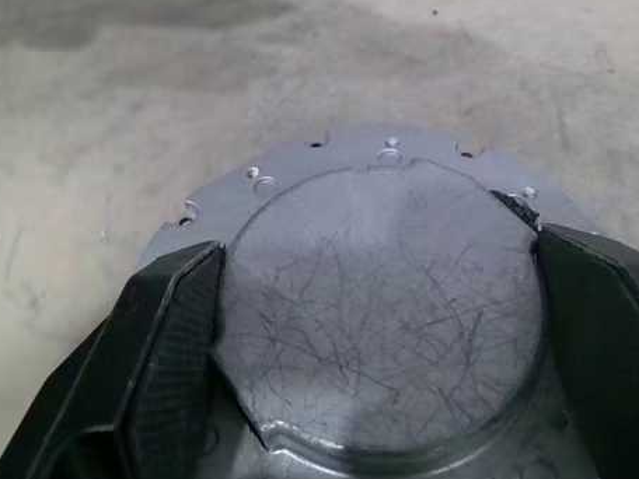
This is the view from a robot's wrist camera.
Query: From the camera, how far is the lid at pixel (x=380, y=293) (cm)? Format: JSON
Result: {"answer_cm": 9.6}
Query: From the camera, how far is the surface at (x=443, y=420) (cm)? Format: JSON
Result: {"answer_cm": 8.3}
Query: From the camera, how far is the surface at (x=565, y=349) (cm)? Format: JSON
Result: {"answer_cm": 8.8}
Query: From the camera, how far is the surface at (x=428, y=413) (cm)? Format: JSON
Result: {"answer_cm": 8.4}
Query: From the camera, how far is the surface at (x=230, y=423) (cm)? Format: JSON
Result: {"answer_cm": 9.0}
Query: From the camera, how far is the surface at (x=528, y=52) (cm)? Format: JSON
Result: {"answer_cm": 17.0}
